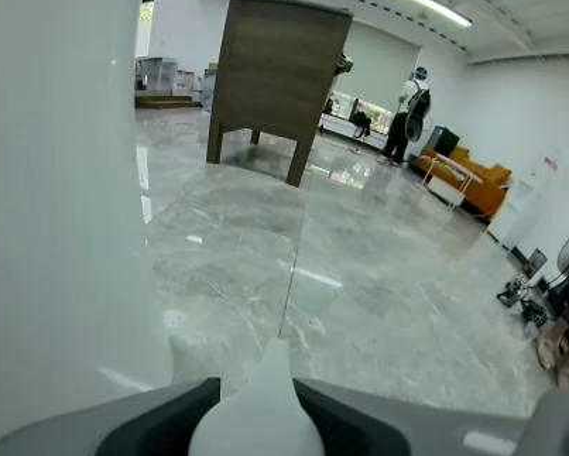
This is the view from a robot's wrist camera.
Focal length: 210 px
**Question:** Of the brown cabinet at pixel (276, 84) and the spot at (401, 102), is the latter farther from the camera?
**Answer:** yes

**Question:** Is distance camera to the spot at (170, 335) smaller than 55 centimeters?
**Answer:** yes

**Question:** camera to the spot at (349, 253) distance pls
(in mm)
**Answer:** about 664 millimeters

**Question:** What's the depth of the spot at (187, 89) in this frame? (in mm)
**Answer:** about 4235 millimeters

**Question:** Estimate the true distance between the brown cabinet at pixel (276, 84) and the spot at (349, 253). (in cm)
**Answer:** about 72.6 centimeters

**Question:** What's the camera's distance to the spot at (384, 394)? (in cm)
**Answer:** about 29.9 centimeters

